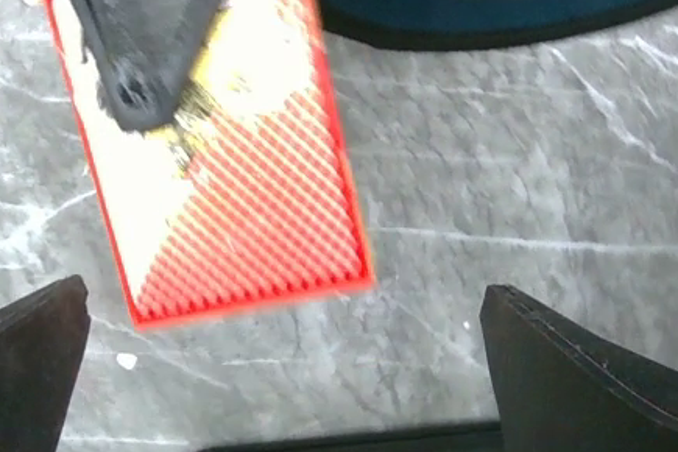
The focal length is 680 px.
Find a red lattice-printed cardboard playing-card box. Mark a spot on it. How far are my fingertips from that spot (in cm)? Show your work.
Where the fingertips would meet: pixel (282, 297), depth: about 14.9 cm
Red lattice-printed cardboard playing-card box: pixel (229, 206), depth: about 16.7 cm
Forward = object depth - fingertip depth = 16.7 - 14.9 = 1.8 cm
Right of the fingertips: about -1.4 cm
Down from the fingertips: about -2.0 cm
Total distance = sqrt(forward^2 + right^2 + down^2) = sqrt(1.8^2 + (-1.4)^2 + (-2.0)^2) = 3.0 cm
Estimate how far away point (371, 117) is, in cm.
33.6
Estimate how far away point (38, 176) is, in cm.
33.0
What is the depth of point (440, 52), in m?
0.330
